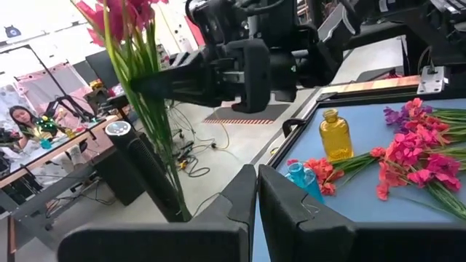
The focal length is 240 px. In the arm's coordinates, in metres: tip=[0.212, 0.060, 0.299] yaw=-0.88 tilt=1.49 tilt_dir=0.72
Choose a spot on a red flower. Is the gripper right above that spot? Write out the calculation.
Red flower: at (382, 188)
Spot straight below the gripper: below the picture
Gap right in the picture ≈ 0.174 m
Gap up in the picture ≈ 0.266 m
Picture right, in the arm's axes = (cos(yaw), sin(yaw)) = (cos(-0.88), sin(-0.88)) = (0.637, -0.771)
Picture up, in the arm's axes = (-sin(yaw), cos(yaw)) = (0.771, 0.637)
Move = gap right × picture right + gap up × picture up = 0.174 × (0.637, -0.771) + 0.266 × (0.771, 0.637) = (0.316, 0.035) m
Goal = tip + move = (0.212, 0.060) + (0.316, 0.035) = (0.528, 0.095) m
Distance to move = √(0.316² + 0.035²) = 0.318 m
Lined up (within 0.02 m)? 0.318 ≥ 0.02, so no
